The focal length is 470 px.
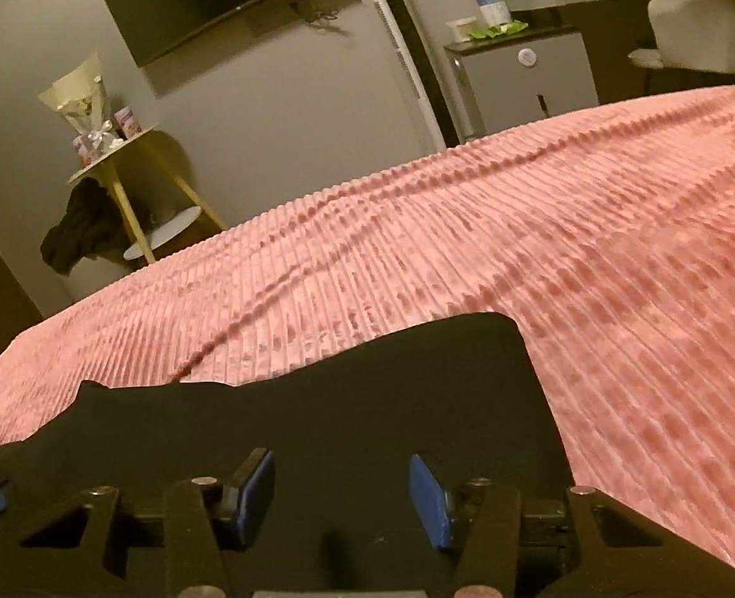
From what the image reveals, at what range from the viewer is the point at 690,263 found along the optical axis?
9.50 inches

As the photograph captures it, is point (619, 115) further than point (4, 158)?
No

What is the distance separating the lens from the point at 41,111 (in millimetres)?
1682

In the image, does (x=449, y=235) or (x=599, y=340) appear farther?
(x=449, y=235)

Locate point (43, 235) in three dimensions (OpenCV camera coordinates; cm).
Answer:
(-168.2, -38.5, 202.5)

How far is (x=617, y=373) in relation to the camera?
21.8 centimetres

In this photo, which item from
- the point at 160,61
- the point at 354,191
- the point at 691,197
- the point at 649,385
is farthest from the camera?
the point at 160,61

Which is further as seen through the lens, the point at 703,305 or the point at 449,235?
the point at 449,235

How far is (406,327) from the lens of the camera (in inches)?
11.22

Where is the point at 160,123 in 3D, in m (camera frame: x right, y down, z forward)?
(-0.864, -0.774, 1.773)

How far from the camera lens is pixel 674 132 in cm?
39.2

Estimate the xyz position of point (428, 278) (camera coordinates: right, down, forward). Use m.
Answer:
(0.044, -0.015, 0.337)

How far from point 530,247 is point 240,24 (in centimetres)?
172.5

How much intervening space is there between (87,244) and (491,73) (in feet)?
5.377

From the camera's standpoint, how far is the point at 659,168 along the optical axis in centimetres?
34.9

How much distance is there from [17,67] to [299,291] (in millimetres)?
2243

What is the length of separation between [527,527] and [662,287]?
0.734 ft

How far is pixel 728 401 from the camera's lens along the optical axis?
17.0 cm

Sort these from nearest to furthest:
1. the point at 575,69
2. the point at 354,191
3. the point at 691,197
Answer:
1. the point at 691,197
2. the point at 354,191
3. the point at 575,69

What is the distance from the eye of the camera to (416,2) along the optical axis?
4.627ft

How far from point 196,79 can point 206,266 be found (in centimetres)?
150.0

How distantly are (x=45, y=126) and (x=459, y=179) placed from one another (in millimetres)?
2146

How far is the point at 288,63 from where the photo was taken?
1652mm
